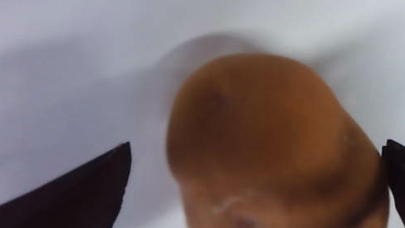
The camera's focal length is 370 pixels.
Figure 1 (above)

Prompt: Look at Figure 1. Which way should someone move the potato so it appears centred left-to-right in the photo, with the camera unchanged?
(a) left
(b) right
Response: a

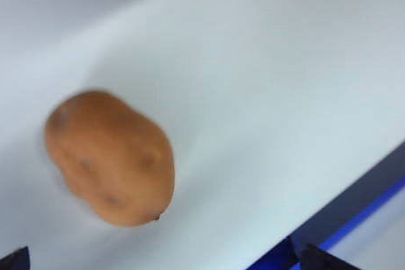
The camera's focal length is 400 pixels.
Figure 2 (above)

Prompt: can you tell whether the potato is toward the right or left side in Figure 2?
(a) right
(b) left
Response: b

